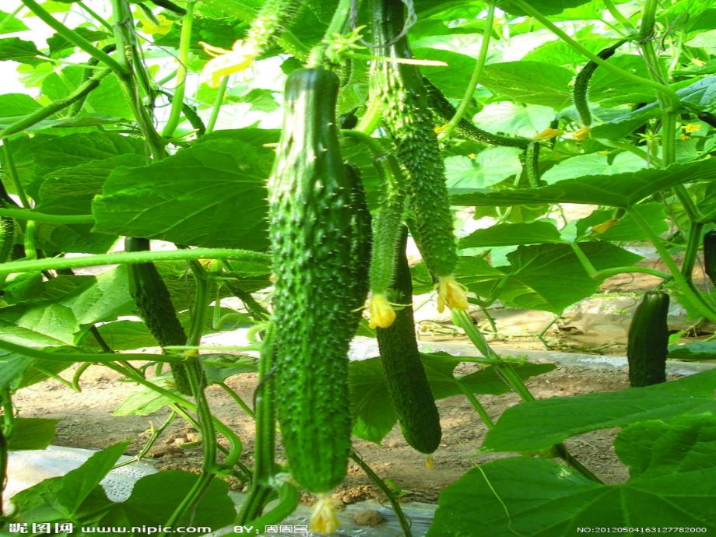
1. size check: the small cucumber at column 408, row 365 or the hanging cucumber at column 312, row 283, which wins?
the hanging cucumber
2. I need the width of the hanging cucumber at column 312, row 283. Give it in metres.
around 0.041 m
3. Looking at this photo, what's the depth of the small cucumber at column 408, row 365 in metres?
around 0.804 m
